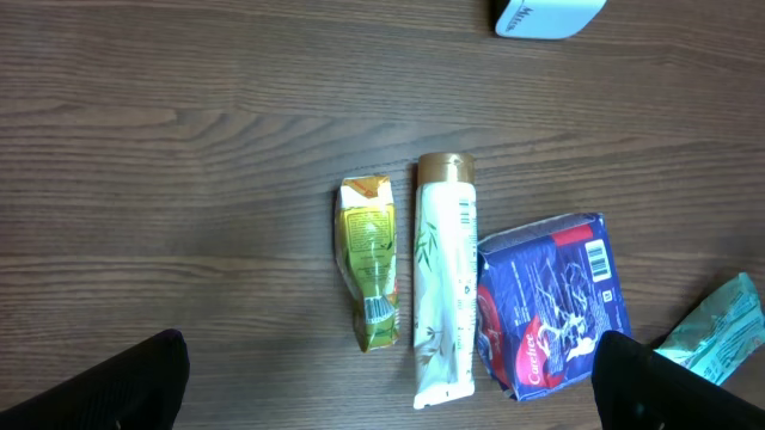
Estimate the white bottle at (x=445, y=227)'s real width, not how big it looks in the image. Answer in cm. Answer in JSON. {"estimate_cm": 5.2}
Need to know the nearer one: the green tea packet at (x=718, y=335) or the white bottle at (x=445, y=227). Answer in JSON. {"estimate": "white bottle"}
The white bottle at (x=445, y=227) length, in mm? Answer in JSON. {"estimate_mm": 194}
